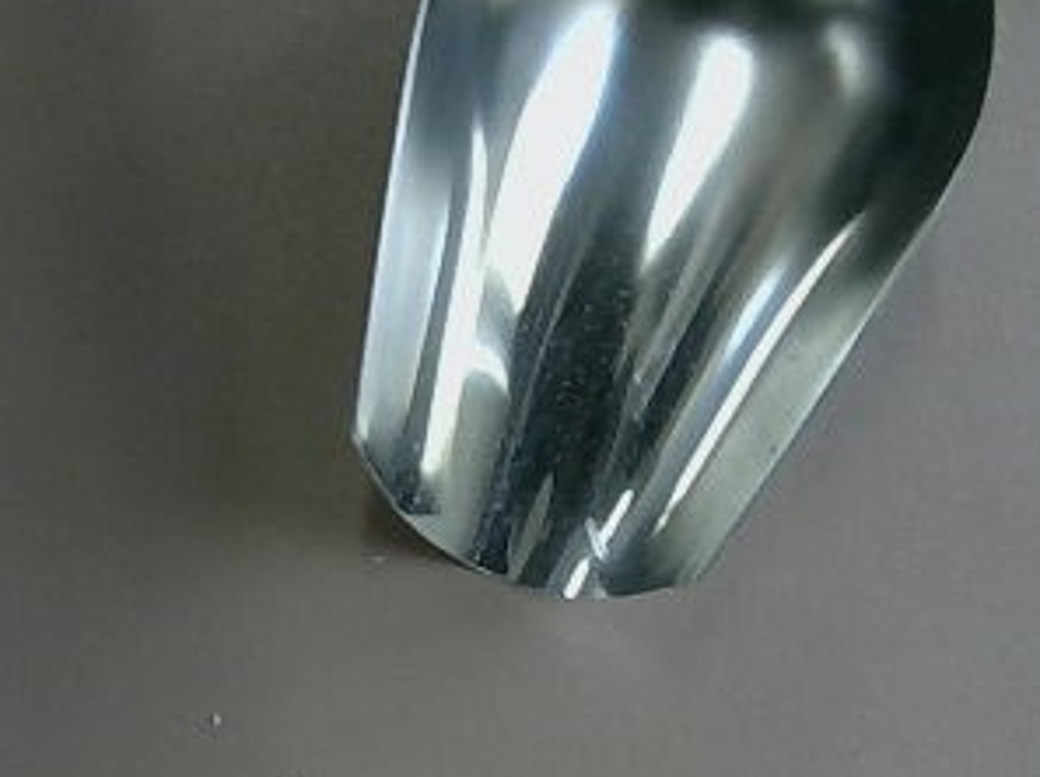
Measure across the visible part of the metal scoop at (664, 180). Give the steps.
True size ≈ 9.1 cm
Edge pixels: (401, 128), (916, 231)
Size in pixels = √((916 − 401)² + (231 − 128)²) = 525 px
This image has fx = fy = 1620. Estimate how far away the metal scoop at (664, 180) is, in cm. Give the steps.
Depth = focal length × true size ÷ size in pixels = 1620 × 9.1 ÷ 525 = 28.1 cm
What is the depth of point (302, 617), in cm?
30.6
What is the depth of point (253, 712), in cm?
30.6
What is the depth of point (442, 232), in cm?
28.0
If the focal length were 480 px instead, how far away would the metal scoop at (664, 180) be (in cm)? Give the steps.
Depth = focal length × true size ÷ size in pixels = 480 × 9.1 ÷ 525 = 8.3 cm
